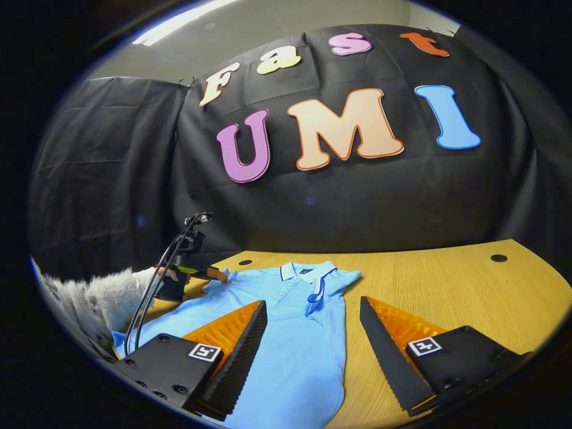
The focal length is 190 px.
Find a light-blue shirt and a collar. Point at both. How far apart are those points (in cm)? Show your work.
Light-blue shirt: at (294, 349), depth ≈ 23.1 cm
Collar: at (291, 269), depth ≈ 55.8 cm
Offset across the image ≈ 7.0 cm
Depth offset = 55.8 - 23.1 = 32.7 cm
Distance = √(offset across the image² + depth offset²) = √(7.0² + 32.7²) = 33.4 cm
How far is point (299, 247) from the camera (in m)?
0.731
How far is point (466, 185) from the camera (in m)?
0.454
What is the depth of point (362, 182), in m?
0.589
